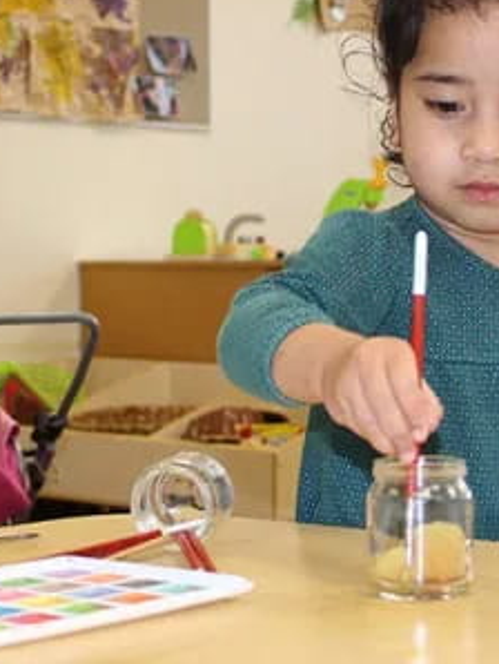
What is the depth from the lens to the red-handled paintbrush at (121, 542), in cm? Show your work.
Opposite edges: (60, 555), (196, 521)
Actual span across the view ≈ 8.6 cm
Span in the image = √((196 − 60)² + (555 − 521)²) = 140 px
Focal length ≈ 1720 px
Distance = focal length × actual span ÷ span in the image = 1720 × 8.6 ÷ 140 = 105.7 cm
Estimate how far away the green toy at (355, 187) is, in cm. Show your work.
Opposite edges: (324, 216), (387, 169)
Actual span across the view ≈ 19.8 cm
Span in the image = √((387 − 324)² + (216 − 169)²) = 79 px
Distance = focal length × actual span ÷ span in the image = 1720 × 19.8 ÷ 79 = 431.1 cm
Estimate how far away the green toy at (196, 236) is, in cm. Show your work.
Opposite edges: (193, 209), (192, 257)
Actual span across the view ≈ 12.1 cm
Span in the image = √((193 − 192)² + (257 − 209)²) = 48 px
Distance = focal length × actual span ÷ span in the image = 1720 × 12.1 ÷ 48 = 433.6 cm
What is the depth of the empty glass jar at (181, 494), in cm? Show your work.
Opposite edges: (130, 495), (233, 495)
Actual span across the view ≈ 6.8 cm
Span in the image = 233 − 130 = 103 px
Distance = focal length × actual span ÷ span in the image = 1720 × 6.8 ÷ 103 = 113.6 cm
